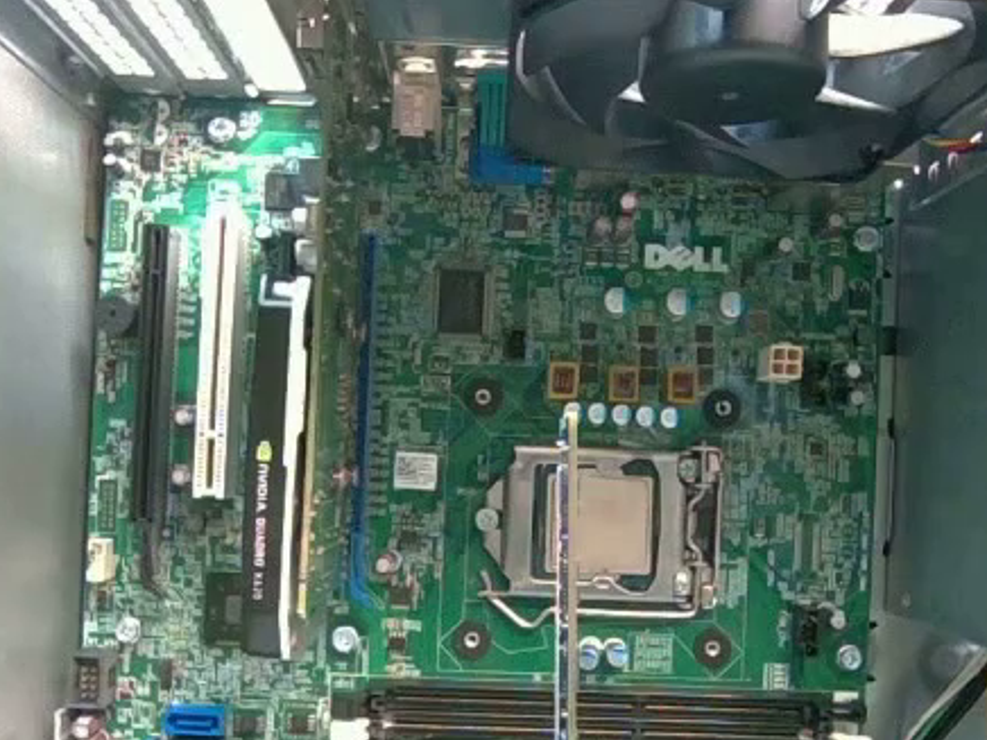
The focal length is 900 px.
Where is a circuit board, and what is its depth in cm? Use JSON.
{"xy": [476, 304], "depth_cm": 27.9}
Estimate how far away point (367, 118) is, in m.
0.256
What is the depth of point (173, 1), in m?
0.219
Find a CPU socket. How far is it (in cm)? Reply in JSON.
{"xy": [646, 535], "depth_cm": 27.4}
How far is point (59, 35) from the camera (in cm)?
23.8
